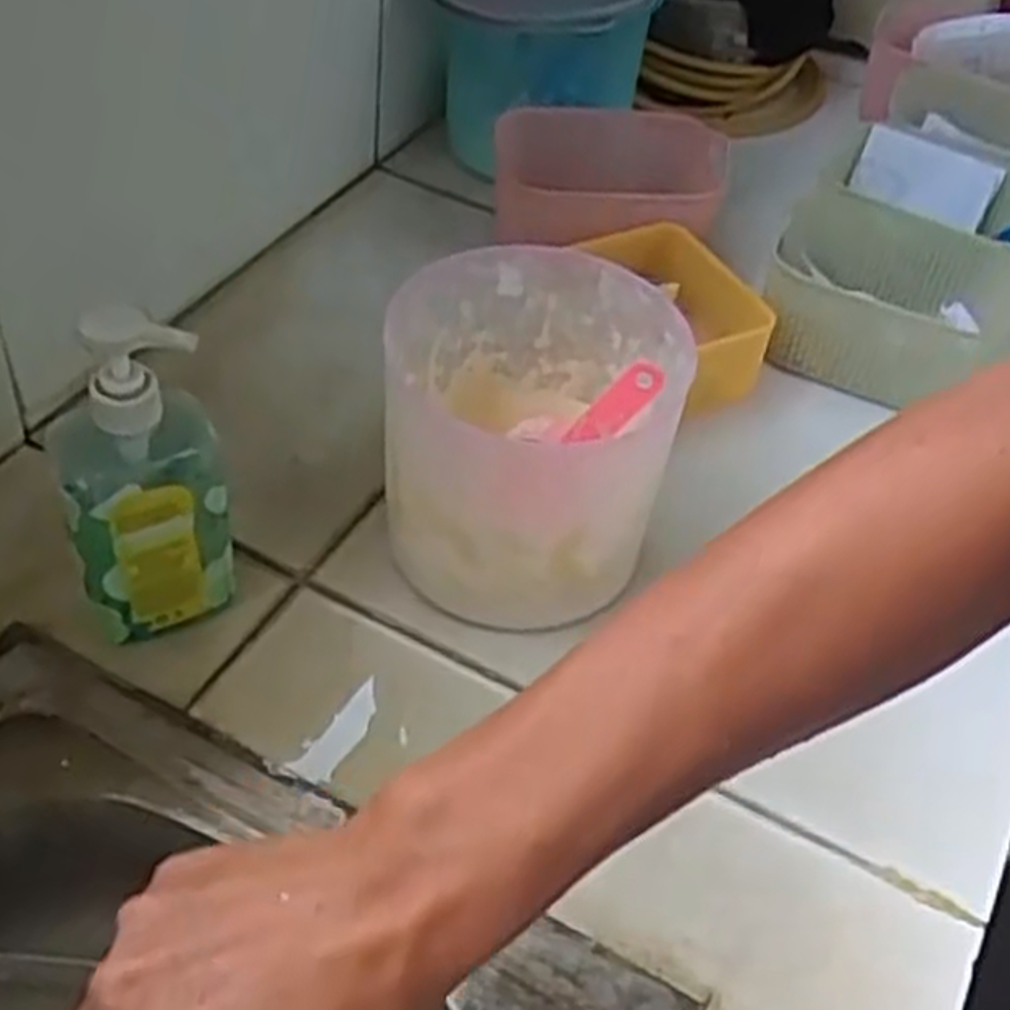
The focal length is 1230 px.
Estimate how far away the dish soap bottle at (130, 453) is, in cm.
61.2
